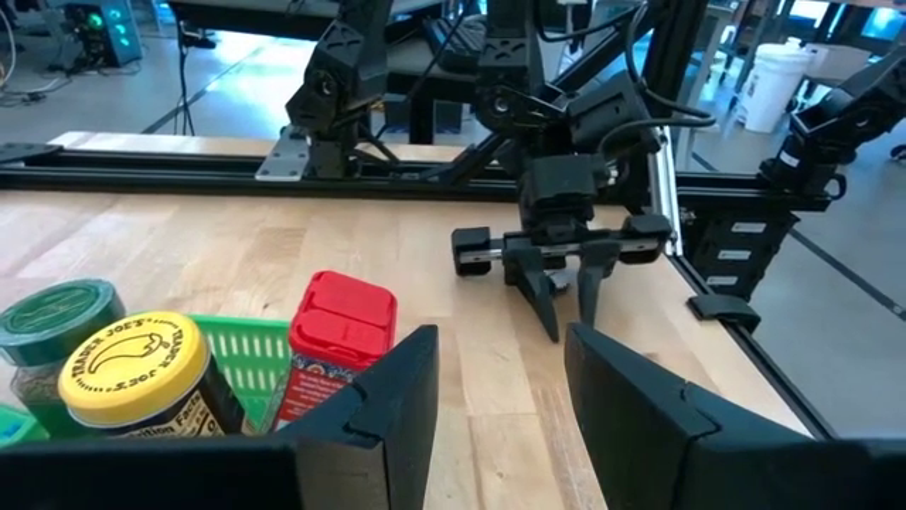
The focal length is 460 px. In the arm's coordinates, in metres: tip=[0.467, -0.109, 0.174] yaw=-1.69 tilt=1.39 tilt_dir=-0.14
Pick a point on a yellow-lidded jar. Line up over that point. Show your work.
Yellow-lidded jar: pixel (143, 383)
Spot straight below the gripper: below the image
Offset right in the image ≈ -0.119 m
Offset up in the image ≈ 0.035 m
Image right, in the arm's axes = (cos(yaw), sin(yaw)) = (cos(-1.69), sin(-1.69)) = (-0.119, -0.993)
Image up, in the arm's axes = (-sin(yaw), cos(yaw)) = (0.993, -0.119)
Move = offset right × image right + offset up × image up = -0.119 × (-0.119, -0.993) + 0.035 × (0.993, -0.119) = (0.049, 0.114) m
Goal = tip + move = (0.467, -0.109) + (0.049, 0.114) = (0.516, 0.005) m
Distance to move = √(0.049² + 0.114²) = 0.124 m
Lined up to begin with (within 0.02 m)? 0.124 ≥ 0.02, so no
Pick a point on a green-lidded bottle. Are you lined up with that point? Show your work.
Green-lidded bottle: pixel (48, 323)
Spot straight below the gripper: below the image
Offset right in the image ≈ -0.174 m
Offset up in the image ≈ 0.063 m
Image right, in the arm's axes = (cos(yaw), sin(yaw)) = (cos(-1.69), sin(-1.69)) = (-0.119, -0.993)
Image up, in the arm's axes = (-sin(yaw), cos(yaw)) = (0.993, -0.119)
Move = offset right × image right + offset up × image up = -0.174 × (-0.119, -0.993) + 0.063 × (0.993, -0.119) = (0.083, 0.165) m
Goal = tip + move = (0.467, -0.109) + (0.083, 0.165) = (0.550, 0.056) m
Distance to move = √(0.083² + 0.165²) = 0.185 m
Lined up (within 0.02 m)? 0.185 ≥ 0.02, so no
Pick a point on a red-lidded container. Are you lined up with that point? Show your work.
Red-lidded container: pixel (344, 323)
Spot straight below the gripper: below the image
Offset right in the image ≈ -0.056 m
Offset up in the image ≈ 0.084 m
Image right, in the arm's axes = (cos(yaw), sin(yaw)) = (cos(-1.69), sin(-1.69)) = (-0.119, -0.993)
Image up, in the arm's axes = (-sin(yaw), cos(yaw)) = (0.993, -0.119)
Move = offset right × image right + offset up × image up = -0.056 × (-0.119, -0.993) + 0.084 × (0.993, -0.119) = (0.090, 0.046) m
Goal = tip + move = (0.467, -0.109) + (0.090, 0.046) = (0.557, -0.063) m
Distance to move = √(0.090² + 0.046²) = 0.101 m
Lined up (within 0.02 m)? 0.101 ≥ 0.02, so no
